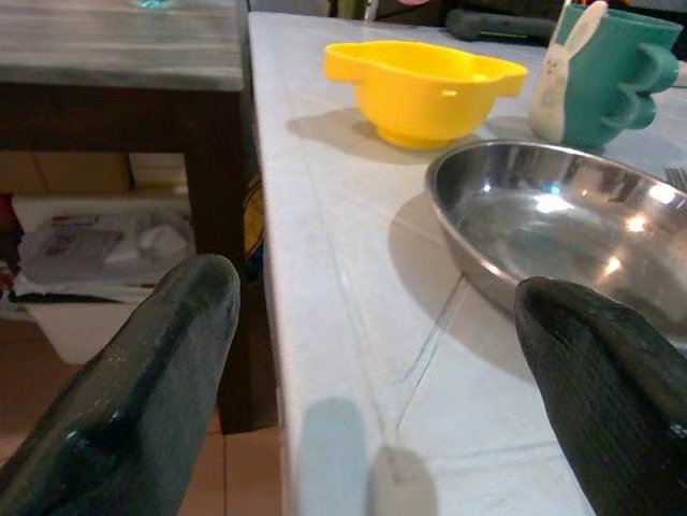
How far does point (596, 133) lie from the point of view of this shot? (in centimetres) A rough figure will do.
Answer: Its depth is about 32 cm.
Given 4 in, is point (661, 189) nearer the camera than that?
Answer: No
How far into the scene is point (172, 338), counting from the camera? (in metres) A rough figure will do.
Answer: Depth: 0.07 m.
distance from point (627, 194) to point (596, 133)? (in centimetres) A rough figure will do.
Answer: Just about 10 cm.
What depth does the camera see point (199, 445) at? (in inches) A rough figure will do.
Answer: Maybe 3 in.
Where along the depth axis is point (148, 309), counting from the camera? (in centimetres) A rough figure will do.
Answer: It's roughly 7 cm from the lens.
